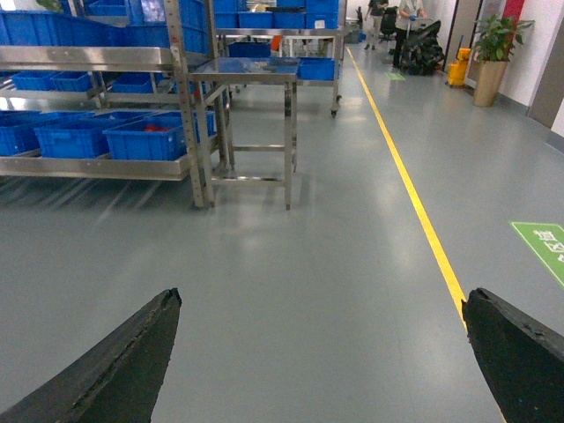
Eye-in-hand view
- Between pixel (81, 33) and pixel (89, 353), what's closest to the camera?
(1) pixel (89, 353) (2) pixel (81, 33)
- 1
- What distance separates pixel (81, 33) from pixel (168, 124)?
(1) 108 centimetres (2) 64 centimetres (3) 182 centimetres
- 2
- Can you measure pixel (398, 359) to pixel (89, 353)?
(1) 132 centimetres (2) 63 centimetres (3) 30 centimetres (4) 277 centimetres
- 1
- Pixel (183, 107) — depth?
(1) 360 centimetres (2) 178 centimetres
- 2
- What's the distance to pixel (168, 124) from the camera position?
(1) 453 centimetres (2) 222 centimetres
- 2
